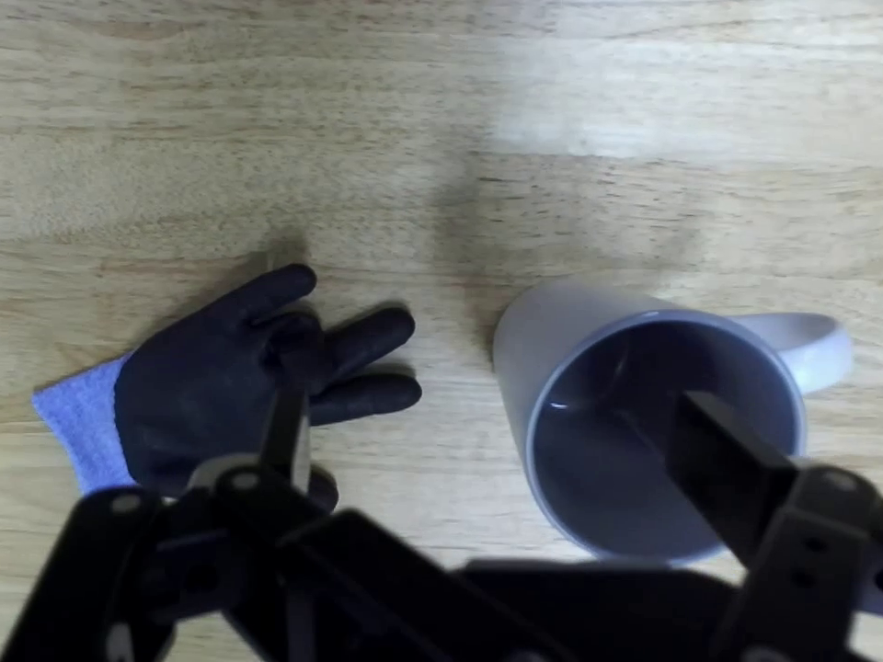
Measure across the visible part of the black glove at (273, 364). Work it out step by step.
Real size: about 15.6 cm
Edge pixels: (116, 425), (408, 313)
Apparent size = sqrt((408 - 116)^2 + (425 - 313)^2) = 313 px
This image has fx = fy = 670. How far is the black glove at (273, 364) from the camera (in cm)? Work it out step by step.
Distance from the camera = focal length * real size / apparent size = 670 * 15.6 / 313 = 33.4 cm
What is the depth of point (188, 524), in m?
0.112
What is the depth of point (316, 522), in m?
0.098
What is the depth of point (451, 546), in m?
0.358
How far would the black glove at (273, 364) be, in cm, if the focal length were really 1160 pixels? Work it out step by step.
Distance from the camera = focal length * real size / apparent size = 1160 * 15.6 / 313 = 57.8 cm
